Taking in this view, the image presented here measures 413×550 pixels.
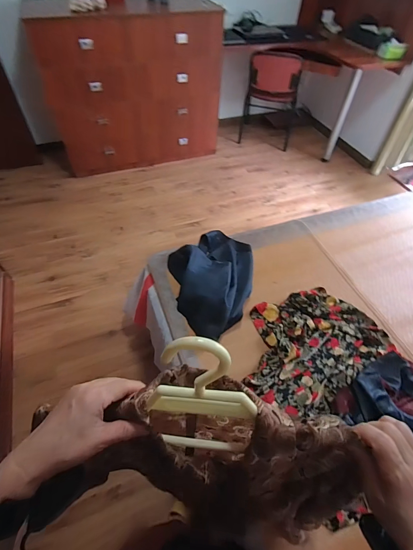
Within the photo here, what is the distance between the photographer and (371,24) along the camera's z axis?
1.940 meters

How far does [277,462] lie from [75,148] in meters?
2.344

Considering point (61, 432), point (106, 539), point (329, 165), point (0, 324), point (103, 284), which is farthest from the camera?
point (329, 165)

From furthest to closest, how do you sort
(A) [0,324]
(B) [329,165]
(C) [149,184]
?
(B) [329,165]
(C) [149,184]
(A) [0,324]

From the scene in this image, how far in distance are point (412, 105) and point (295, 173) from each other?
0.868m

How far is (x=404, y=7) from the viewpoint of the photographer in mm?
1768

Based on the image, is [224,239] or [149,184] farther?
[149,184]

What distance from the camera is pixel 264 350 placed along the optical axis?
99.9 centimetres

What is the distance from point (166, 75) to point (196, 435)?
221.7 centimetres

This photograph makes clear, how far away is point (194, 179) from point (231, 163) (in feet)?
1.290

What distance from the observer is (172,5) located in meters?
1.829

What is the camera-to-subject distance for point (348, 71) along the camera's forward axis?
6.682 ft

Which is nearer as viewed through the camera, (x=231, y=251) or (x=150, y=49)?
(x=231, y=251)

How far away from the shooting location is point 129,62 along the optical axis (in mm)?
1844

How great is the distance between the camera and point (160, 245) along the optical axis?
1910 millimetres

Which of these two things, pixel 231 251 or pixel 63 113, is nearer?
pixel 231 251

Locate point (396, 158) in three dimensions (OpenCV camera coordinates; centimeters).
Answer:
(152.1, -93.0, 237.6)

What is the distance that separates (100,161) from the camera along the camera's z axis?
7.306 feet

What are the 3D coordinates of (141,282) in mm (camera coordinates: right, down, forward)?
(-269, 30, 1226)

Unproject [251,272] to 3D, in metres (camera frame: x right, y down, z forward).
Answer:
(0.170, -0.010, 1.123)

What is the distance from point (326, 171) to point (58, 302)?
2284mm

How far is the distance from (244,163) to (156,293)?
5.832 ft

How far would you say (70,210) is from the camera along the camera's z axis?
2.169 metres
